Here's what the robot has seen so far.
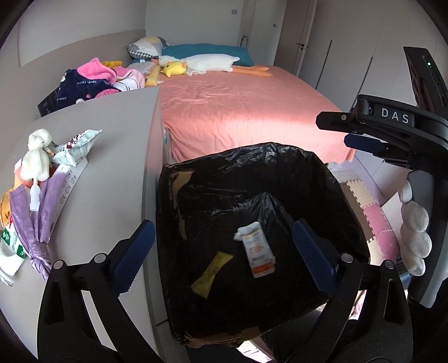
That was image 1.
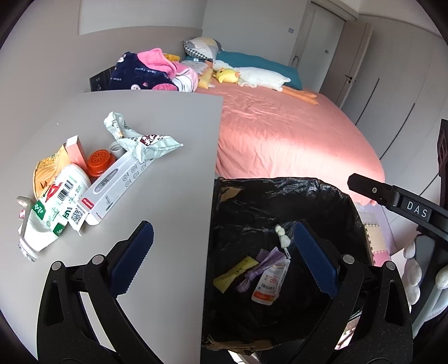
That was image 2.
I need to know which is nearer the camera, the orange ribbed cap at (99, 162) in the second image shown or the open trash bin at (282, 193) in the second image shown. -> orange ribbed cap
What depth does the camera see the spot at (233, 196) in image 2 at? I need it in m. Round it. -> 0.41
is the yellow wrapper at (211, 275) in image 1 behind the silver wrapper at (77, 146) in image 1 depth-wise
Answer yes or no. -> Yes.
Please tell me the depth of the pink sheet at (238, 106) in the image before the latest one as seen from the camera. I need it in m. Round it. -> 0.95
